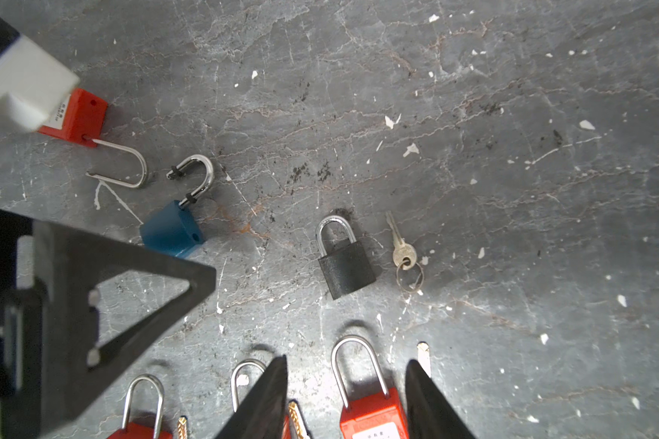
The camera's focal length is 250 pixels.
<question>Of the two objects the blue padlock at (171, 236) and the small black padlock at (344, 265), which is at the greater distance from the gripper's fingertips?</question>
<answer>the blue padlock</answer>
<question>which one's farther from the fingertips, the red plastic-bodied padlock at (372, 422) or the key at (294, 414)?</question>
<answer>the key</answer>
